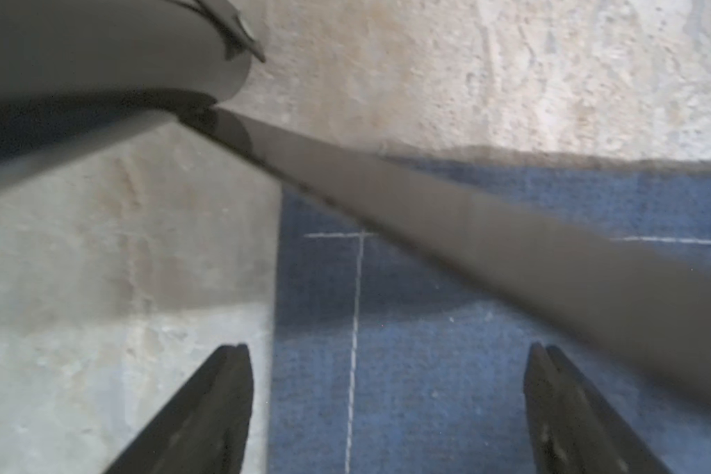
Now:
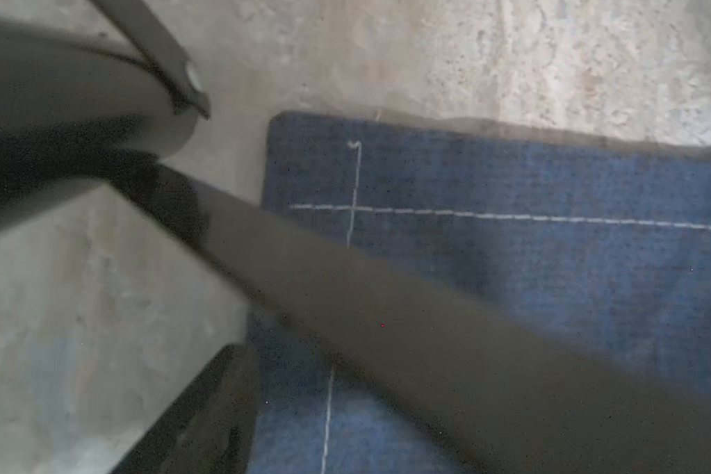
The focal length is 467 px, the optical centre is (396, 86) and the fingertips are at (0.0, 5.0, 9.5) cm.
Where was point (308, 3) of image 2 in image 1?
[302, 64]
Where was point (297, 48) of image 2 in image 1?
[295, 106]
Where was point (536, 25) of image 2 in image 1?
[524, 62]
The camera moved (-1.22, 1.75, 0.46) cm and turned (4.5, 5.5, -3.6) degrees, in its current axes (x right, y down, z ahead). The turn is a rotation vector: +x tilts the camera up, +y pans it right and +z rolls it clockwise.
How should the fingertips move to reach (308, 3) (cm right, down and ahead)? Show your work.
Same point in image 1: (302, 64)
Lens distortion: small
Without the rotation = (302, 64) rotated by (-4.5, -5.5, 3.6) degrees = (255, 93)
Disparity in y = 93 - 3 = 90 px
Pixels from centre = 93 - 86 = 7 px
Depth = (focal length · move down - pixels from centre · move ahead) / disparity = (467 · 1.75 - 7 · 0.46) / 90 = (817.25 - 3.22) / 90 = 814.03 / 90 = 9.0 cm
Right of the camera = (x - centre x) · depth / focal length = (308 - 396) · 9.0 / 467 = -1.7 cm
Down from the camera = (y - centre y) · depth / focal length = (3 - 86) · 9.0 / 467 = -1.6 cm
Offset = (right, down, depth) - fingertips = (-1.7, -1.6, 9.0) - (0.0, 5.0, 9.5) = (-1.7, -6.6, -0.5) cm
Between the fingers? no
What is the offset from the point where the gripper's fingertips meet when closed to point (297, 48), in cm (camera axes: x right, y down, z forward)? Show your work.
Same point in image 1: (295, 106)
Lens distortion: small
Without the rotation = (295, 106) rotated by (-4.5, -5.5, 3.6) degrees = (244, 136)
Disparity in y = 136 - 48 = 88 px
Pixels from centre = 136 - 86 = 50 px
Depth = (focal length · move down - pixels from centre · move ahead) / disparity = (467 · 1.75 - 50 · 0.46) / 88 = (817.25 - 23) / 88 = 794.25 / 88 = 9.0 cm
Right of the camera = (x - centre x) · depth / focal length = (297 - 396) · 9.0 / 467 = -1.9 cm
Down from the camera = (y - centre y) · depth / focal length = (48 - 86) · 9.0 / 467 = -0.7 cm
Offset = (right, down, depth) - fingertips = (-1.9, -0.7, 9.0) - (0.0, 5.0, 9.5) = (-1.9, -5.7, -0.5) cm
Between the fingers? no
